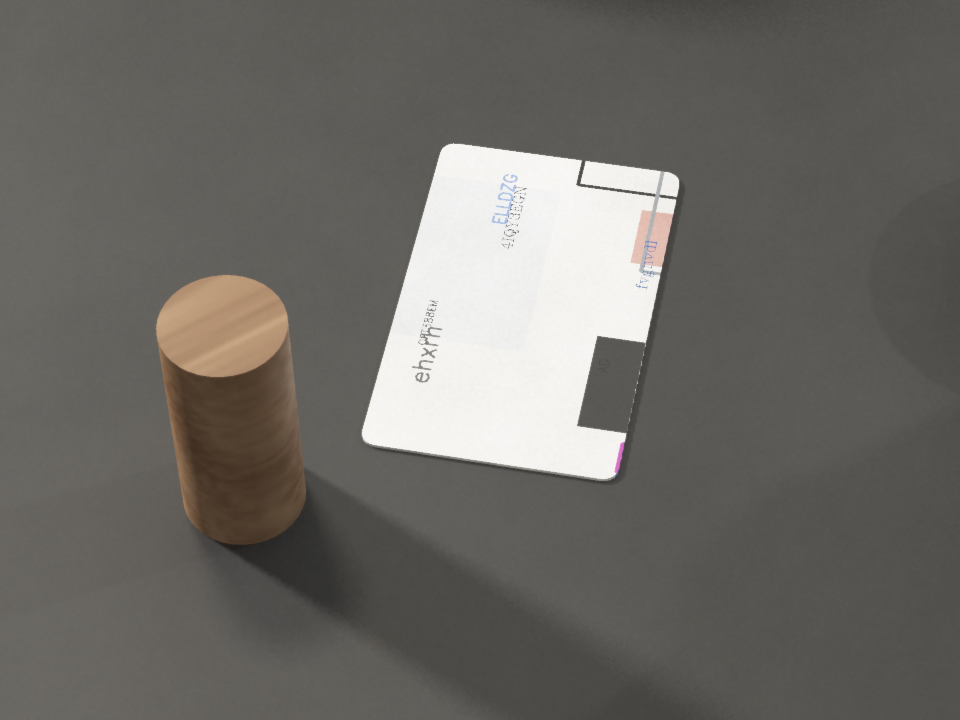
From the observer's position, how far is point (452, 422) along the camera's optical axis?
2.064 feet

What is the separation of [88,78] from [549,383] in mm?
139

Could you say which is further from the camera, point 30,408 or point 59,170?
point 59,170

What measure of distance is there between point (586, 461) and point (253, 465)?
0.239 feet

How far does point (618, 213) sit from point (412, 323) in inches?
2.14

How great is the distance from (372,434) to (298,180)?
74 millimetres

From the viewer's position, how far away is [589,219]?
0.663 m

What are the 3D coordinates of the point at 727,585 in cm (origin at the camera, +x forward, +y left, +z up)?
(60.3, -4.9, -4.5)

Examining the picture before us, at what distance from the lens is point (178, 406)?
0.582 meters

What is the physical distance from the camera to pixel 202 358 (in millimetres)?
572

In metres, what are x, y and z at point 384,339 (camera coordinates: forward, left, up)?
(0.644, 0.020, 0.004)

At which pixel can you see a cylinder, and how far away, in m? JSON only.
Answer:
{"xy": [232, 408], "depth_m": 0.577}

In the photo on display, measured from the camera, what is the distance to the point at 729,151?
2.219 feet

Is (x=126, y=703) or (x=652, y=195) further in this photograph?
(x=652, y=195)

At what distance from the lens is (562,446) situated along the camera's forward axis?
0.625 m

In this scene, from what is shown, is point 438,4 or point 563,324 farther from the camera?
point 438,4

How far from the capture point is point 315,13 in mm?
706

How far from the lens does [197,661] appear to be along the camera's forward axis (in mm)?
594
